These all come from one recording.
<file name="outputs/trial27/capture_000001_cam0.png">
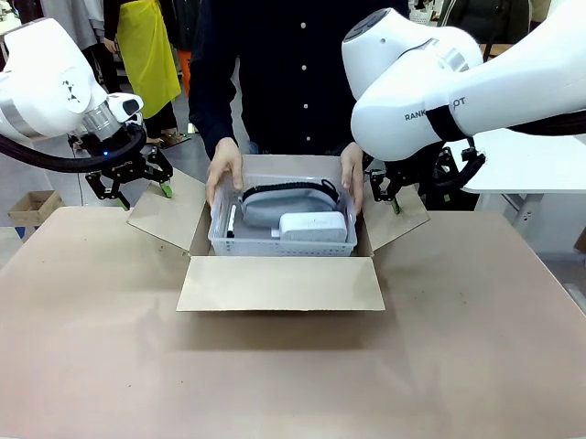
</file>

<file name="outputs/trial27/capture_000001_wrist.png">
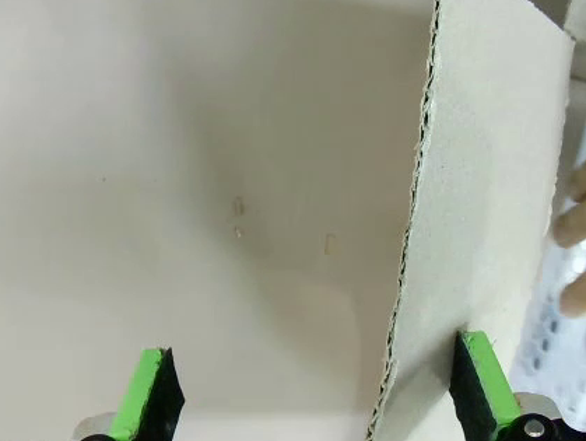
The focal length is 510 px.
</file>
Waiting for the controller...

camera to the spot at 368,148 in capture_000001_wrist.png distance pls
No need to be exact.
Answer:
28 centimetres, roughly.
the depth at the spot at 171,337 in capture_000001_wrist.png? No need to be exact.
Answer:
Its depth is about 28 centimetres.
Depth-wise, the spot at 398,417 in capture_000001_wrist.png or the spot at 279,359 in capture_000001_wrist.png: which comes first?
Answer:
It's the spot at 398,417 in capture_000001_wrist.png.
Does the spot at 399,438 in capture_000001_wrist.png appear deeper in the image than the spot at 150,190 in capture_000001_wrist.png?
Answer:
No.
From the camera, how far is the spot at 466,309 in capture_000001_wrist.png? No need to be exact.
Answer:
Close to 14 centimetres.
